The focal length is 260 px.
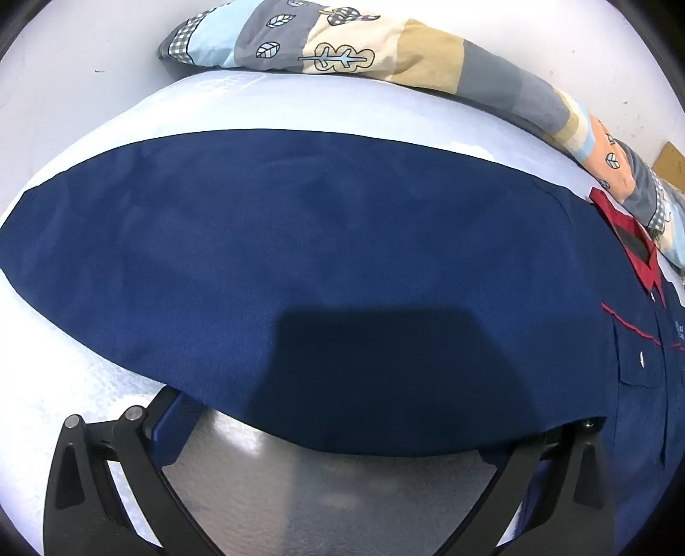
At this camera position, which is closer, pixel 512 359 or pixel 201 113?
pixel 512 359

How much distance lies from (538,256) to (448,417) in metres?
0.13

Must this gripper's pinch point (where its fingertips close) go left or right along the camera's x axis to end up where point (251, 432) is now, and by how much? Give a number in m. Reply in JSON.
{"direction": "left", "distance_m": 0.029}

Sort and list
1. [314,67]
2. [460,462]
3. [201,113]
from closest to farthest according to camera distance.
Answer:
[460,462], [201,113], [314,67]

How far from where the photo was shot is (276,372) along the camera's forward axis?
9.5 centimetres

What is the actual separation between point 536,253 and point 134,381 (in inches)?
9.34

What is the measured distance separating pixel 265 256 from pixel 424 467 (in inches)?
4.64

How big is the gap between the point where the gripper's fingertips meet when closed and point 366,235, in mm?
62

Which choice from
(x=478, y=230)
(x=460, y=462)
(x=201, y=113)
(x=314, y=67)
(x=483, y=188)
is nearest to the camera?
(x=460, y=462)

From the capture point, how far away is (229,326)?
0.340 ft

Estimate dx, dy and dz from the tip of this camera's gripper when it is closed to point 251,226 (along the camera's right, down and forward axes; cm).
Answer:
(-4.2, -6.4, 0.5)

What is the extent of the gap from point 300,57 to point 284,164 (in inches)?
13.34

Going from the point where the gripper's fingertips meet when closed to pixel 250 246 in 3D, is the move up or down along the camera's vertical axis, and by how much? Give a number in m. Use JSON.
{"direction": "up", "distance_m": 0.052}

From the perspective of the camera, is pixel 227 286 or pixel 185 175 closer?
pixel 227 286

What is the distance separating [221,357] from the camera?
0.10 meters

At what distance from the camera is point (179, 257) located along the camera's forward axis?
0.12 metres

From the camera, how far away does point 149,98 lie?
1.068 feet

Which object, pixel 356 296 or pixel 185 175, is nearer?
pixel 356 296

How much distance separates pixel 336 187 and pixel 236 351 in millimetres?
111

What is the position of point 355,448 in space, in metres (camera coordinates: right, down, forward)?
(0.009, 0.060, 0.080)

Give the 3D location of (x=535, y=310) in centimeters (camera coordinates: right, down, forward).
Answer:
(11.3, 1.7, 11.2)

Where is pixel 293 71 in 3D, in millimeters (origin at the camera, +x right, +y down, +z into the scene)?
(-64, -371, 357)

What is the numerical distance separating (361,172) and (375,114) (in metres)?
0.14

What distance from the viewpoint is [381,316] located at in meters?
0.11

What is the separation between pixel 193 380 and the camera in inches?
3.45

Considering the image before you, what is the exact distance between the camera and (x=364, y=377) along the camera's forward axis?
9.5cm

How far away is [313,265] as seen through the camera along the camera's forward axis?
0.406 feet
